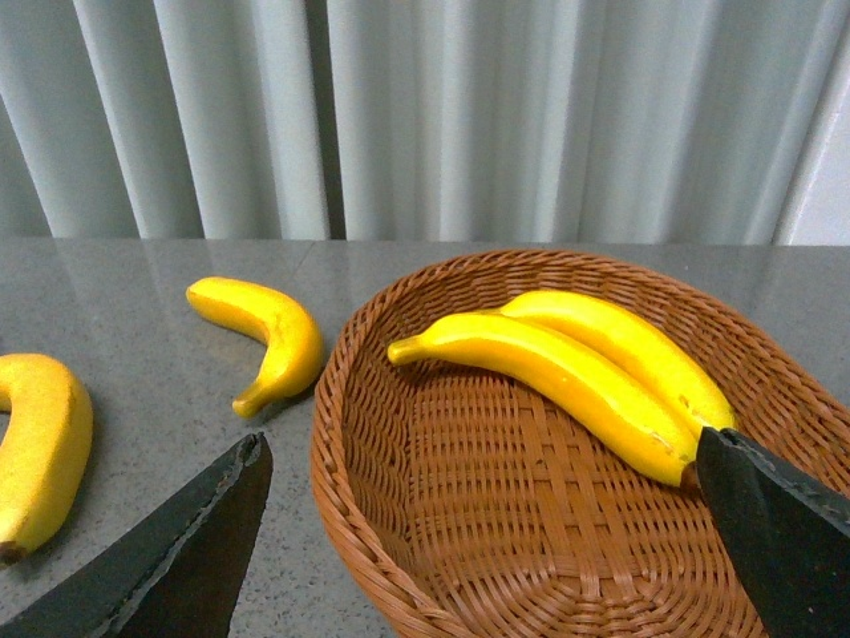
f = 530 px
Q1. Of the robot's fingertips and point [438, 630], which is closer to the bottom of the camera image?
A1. point [438, 630]

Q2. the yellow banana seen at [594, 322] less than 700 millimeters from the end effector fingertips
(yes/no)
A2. yes

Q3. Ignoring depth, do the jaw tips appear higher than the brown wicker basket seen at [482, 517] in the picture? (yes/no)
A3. yes

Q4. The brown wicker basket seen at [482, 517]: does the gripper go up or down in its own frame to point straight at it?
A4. down

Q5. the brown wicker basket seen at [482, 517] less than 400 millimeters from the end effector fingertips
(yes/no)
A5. yes

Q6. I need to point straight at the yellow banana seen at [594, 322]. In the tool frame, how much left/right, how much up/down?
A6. 108 millimeters right; 112 millimeters down

